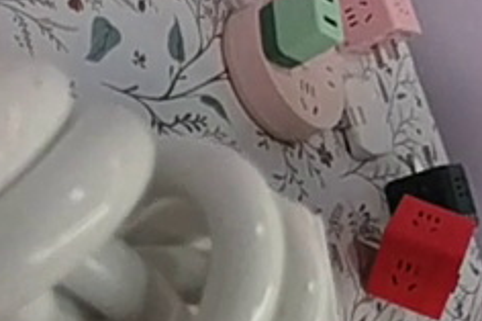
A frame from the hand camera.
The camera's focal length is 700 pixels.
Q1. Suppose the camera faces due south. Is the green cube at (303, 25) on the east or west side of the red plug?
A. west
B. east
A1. B

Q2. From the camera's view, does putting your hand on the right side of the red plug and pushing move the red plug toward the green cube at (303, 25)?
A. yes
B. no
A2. A

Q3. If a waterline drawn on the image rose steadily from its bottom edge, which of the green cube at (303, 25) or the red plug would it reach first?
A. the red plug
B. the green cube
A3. A

